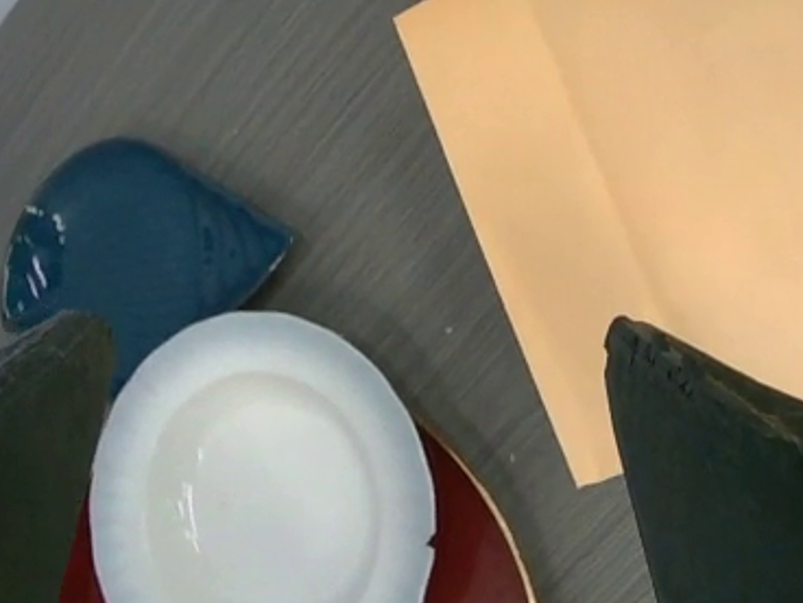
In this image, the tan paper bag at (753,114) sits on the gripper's right.
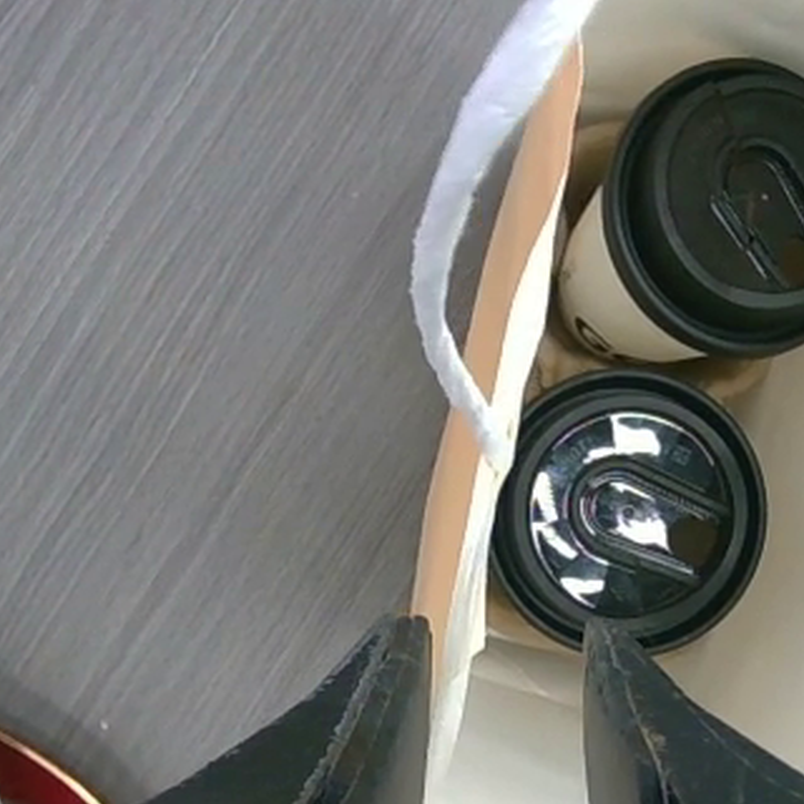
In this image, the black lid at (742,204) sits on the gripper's right.
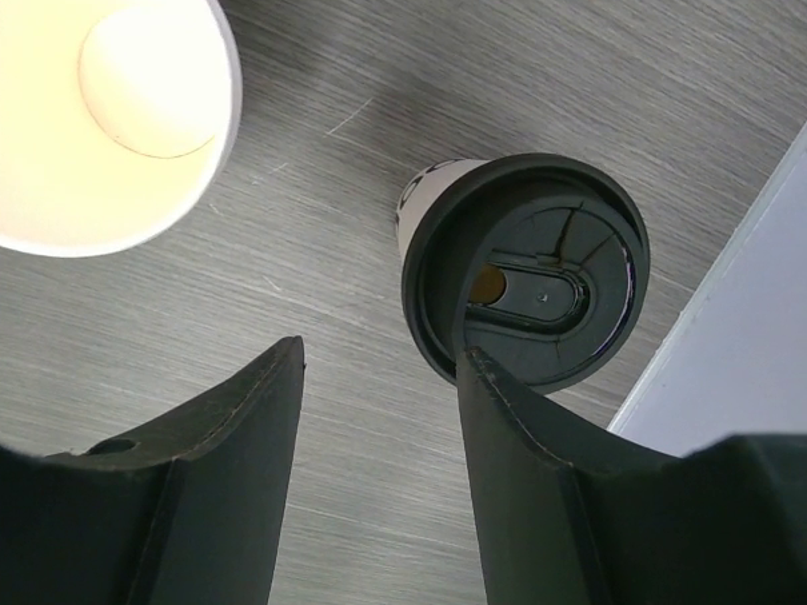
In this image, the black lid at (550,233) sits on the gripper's right.
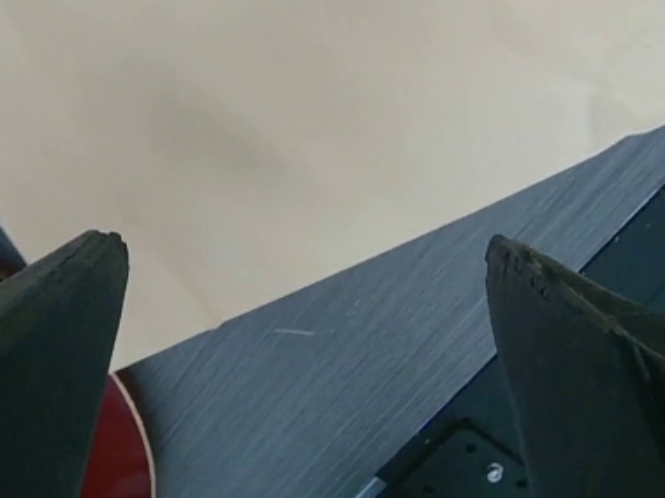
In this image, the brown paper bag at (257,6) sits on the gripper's left.
